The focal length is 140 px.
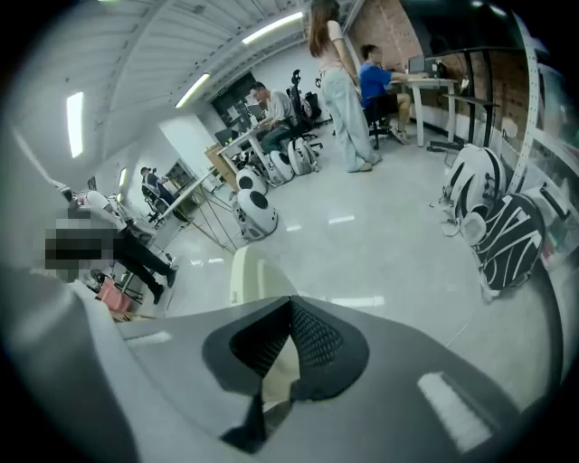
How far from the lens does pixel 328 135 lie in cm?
254.1

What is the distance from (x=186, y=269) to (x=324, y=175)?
2.037 meters

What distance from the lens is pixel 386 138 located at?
4.696 ft

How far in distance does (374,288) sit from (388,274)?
0.313 ft

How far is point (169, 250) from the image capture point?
2404 millimetres

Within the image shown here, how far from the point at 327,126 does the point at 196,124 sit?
3.926m

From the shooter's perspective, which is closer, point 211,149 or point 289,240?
point 289,240

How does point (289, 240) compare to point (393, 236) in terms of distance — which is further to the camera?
point (289, 240)

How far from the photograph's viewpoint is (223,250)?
1.338 metres

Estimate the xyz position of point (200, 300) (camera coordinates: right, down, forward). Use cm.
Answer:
(-81.0, 64.3, 100.9)

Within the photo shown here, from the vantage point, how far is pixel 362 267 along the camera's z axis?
0.642 metres

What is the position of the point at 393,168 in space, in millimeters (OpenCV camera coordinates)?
(930, -551, 1006)

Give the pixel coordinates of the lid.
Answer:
[253,276]

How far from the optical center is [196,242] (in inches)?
72.77

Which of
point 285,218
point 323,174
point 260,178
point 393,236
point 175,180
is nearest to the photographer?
point 393,236

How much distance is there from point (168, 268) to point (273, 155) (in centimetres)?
210.4

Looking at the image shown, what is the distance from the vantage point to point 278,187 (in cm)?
172.2

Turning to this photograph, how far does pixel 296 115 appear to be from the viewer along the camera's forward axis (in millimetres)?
1534
